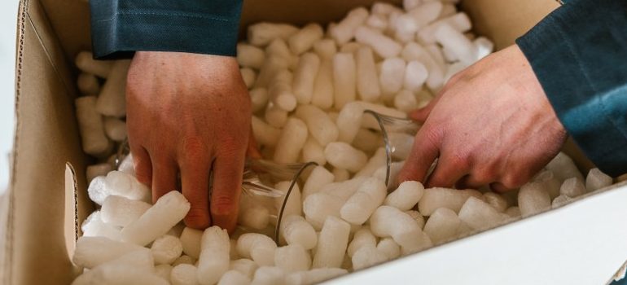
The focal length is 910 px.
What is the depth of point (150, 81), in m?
0.66
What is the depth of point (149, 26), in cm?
64.4
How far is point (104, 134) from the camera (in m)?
0.72
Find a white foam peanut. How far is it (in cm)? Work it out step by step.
Pixel: (101, 251)
Endpoints: (74, 253), (147, 248)
Size in the image = √((147 - 74)² + (253 - 248)²) = 73 px
Physical size ≈ 4.6 cm
Depth = focal length × physical size / size in the image = 910 × 4.6 / 73 = 57.3 cm
